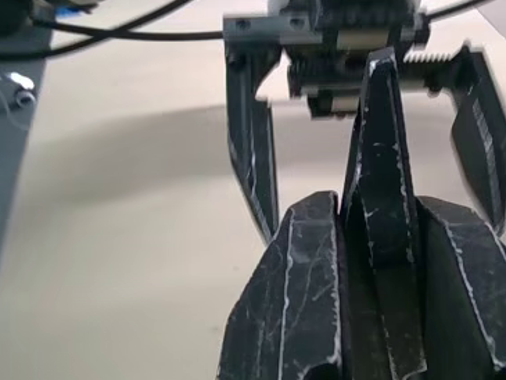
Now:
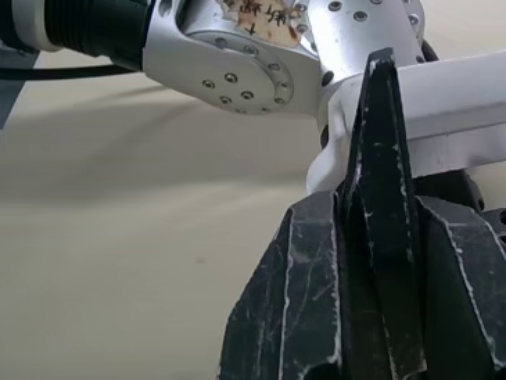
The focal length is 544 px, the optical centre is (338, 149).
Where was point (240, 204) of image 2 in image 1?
[238, 273]
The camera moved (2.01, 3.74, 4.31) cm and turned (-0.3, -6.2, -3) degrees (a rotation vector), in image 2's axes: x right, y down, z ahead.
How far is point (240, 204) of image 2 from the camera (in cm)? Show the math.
Match in image 1: (238, 273)
Lens distortion: small
Without the rotation = (238, 273) rotated by (0.3, 6.2, 3) degrees = (292, 264)
Parallax in y = 264 - 204 = 60 px
Pixels from centre = 264 - 149 = 115 px
Depth = (focal length * move down - pixels from centre * move ahead) / parallax = (544 * 3.74 - 115 * 4.31) / 60 = (2034.56 - 495.65) / 60 = 1538.91 / 60 = 25.6 cm
